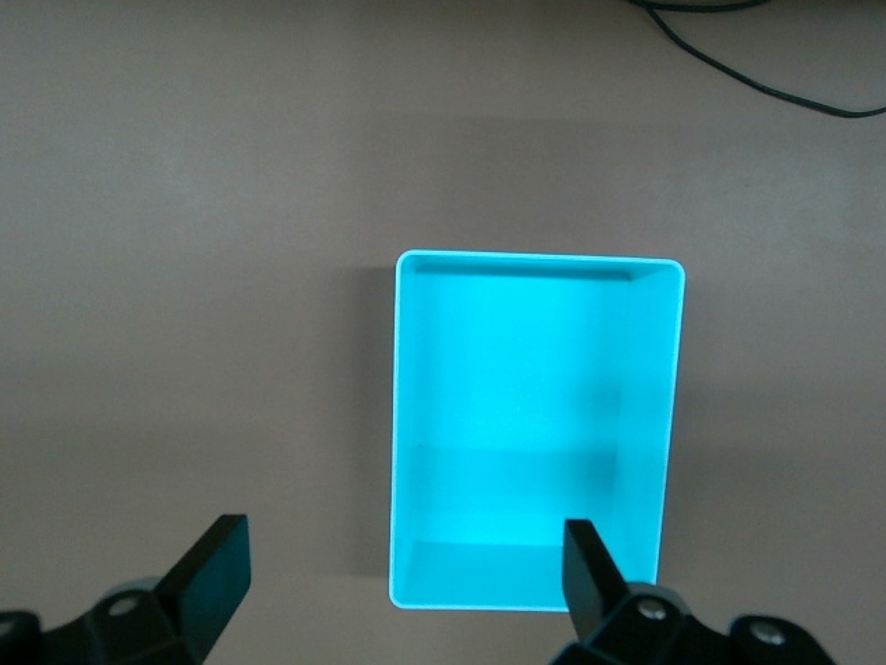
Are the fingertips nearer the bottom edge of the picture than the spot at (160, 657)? No.
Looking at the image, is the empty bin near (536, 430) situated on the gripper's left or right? That's right.
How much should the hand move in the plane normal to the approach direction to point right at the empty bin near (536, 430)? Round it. You'd move 11 cm to the right and 9 cm down.
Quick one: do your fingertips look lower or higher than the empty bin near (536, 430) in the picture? The fingertips are lower in the picture.
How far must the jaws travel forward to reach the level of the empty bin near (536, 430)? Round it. Estimated 39 cm.
